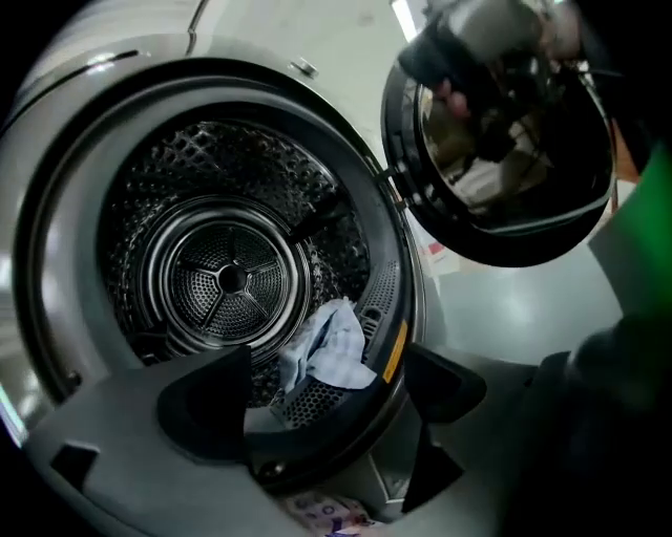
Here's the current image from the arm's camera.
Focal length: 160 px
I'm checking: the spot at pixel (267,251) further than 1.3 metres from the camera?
no
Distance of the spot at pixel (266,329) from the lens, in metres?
In camera coordinates, the spot at pixel (266,329) has a depth of 0.514 metres.
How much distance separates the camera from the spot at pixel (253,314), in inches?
The z-distance from the camera to the spot at pixel (253,314) is 19.9 inches.
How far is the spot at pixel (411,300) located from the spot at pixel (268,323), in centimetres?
The real-world distance between the spot at pixel (411,300) and the spot at pixel (268,323) is approximately 46.5 centimetres.
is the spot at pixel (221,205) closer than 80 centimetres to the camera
yes
